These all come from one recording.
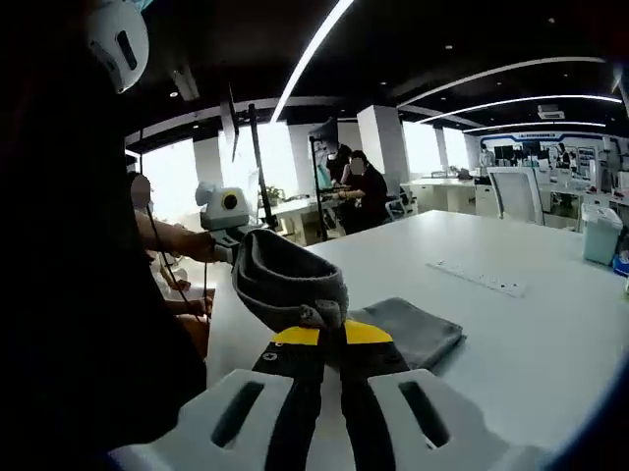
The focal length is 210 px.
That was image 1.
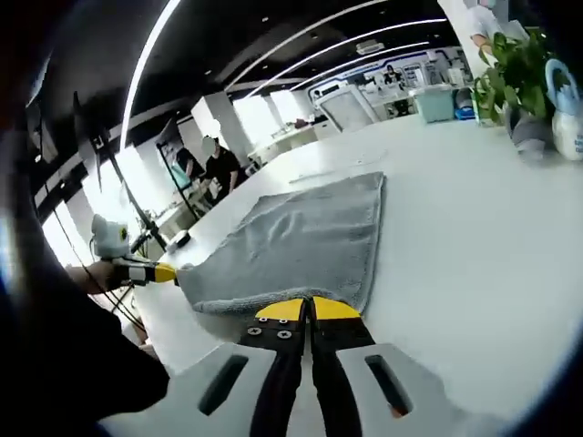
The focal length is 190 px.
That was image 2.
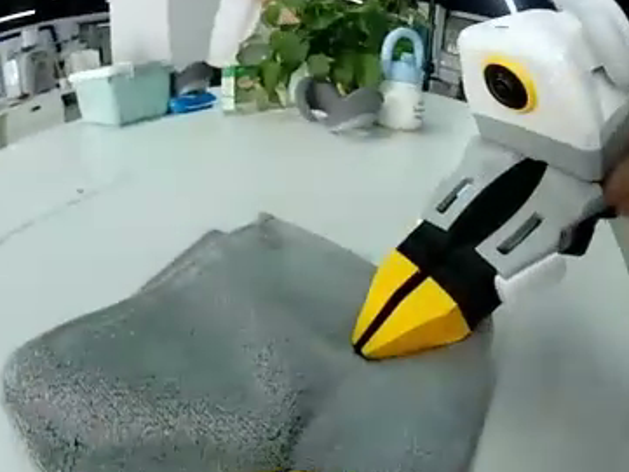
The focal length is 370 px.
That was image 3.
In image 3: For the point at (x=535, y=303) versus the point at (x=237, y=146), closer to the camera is the point at (x=535, y=303).
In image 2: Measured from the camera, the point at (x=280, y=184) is 25.1 inches away.
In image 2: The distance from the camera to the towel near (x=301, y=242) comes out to 11.2 inches.
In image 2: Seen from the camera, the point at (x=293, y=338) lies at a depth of 2.7 inches.
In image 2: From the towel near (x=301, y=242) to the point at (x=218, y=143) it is 85.0 inches.
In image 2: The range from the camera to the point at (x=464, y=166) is 9.9 inches.
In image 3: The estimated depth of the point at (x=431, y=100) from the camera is 50.6 inches.
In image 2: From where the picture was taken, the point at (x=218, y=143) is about 79.3 inches away.
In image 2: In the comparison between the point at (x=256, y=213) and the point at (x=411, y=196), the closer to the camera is the point at (x=411, y=196).
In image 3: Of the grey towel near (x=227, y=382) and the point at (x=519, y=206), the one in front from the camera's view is the grey towel near (x=227, y=382).
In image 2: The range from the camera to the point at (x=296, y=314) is 3.6 inches.
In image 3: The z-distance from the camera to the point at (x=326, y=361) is 6.2 inches.
